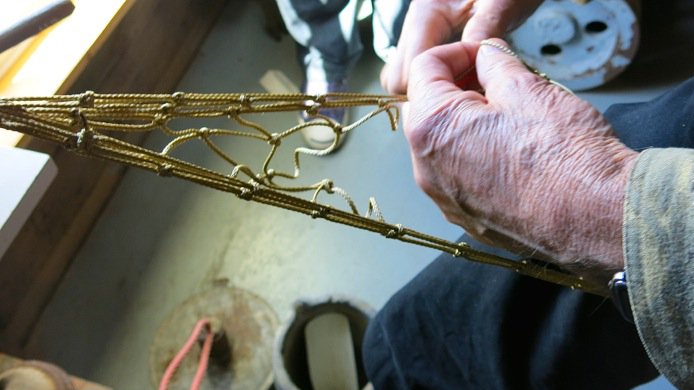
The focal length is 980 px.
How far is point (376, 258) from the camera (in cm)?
168.9
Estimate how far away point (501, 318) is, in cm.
115.9
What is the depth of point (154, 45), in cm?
180.6
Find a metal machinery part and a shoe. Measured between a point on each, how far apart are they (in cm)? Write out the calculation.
Metal machinery part: at (582, 37), depth ≈ 187.4 cm
Shoe: at (323, 126), depth ≈ 175.7 cm
Gap across the image ≈ 51.6 cm
Depth gap = 187.4 − 175.7 = 11.7 cm
Total distance = √(gap across the image² + depth gap²) = √(51.6² + 11.7²) = 52.9 cm
